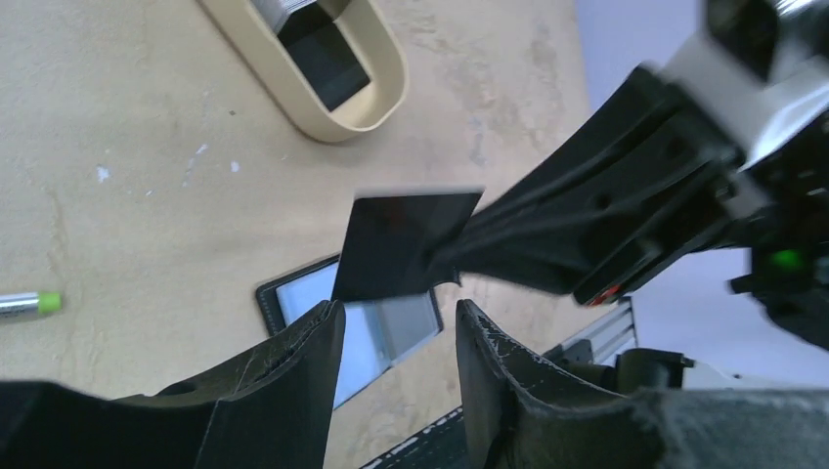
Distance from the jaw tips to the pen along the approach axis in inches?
approximately 1.0 in

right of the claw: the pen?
no

